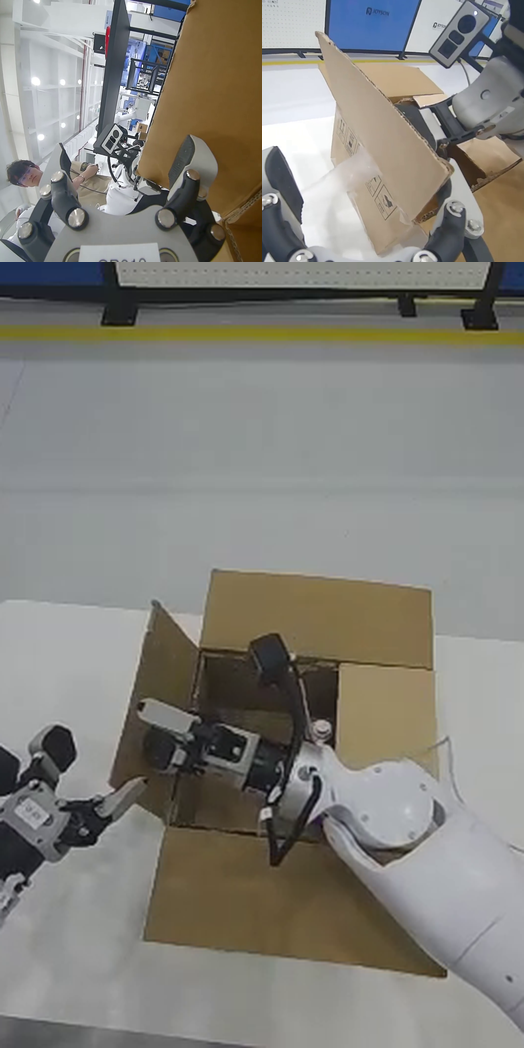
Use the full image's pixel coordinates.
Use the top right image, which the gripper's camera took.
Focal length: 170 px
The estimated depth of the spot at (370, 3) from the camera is 2.41 m.
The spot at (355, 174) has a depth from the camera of 0.23 m.
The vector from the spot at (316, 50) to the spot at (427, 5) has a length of 2.01 m.
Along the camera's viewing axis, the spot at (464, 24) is 0.21 m out.
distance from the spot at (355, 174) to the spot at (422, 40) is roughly 3.75 m
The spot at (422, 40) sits 3.49 m from the camera.
